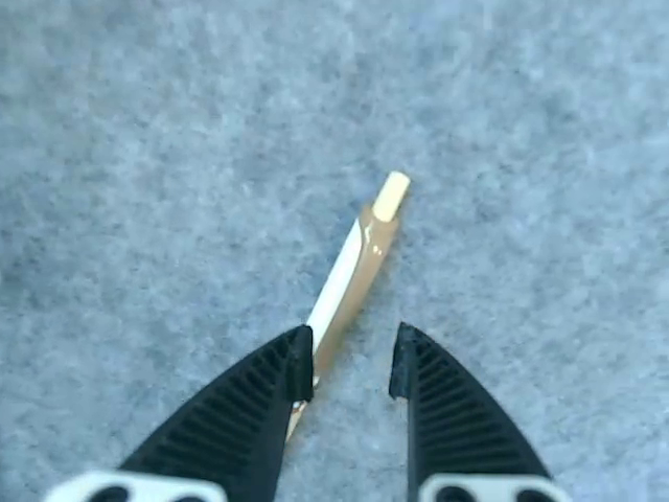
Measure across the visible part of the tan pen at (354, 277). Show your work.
Physical size ≈ 1.2 cm
Endpoints: (333, 267), (370, 285)
Apparent size = √((370 − 333)² + (285 − 267)²) = 41 px
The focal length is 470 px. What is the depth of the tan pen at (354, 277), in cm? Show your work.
Depth = focal length × physical size ÷ apparent size = 470 × 1.2 ÷ 41 = 13.8 cm
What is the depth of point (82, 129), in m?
0.12
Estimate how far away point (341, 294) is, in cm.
13.2
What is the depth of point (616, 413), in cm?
15.8
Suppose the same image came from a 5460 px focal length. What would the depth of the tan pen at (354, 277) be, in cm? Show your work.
Depth = focal length × physical size ÷ apparent size = 5460 × 1.2 ÷ 41 = 159.8 cm
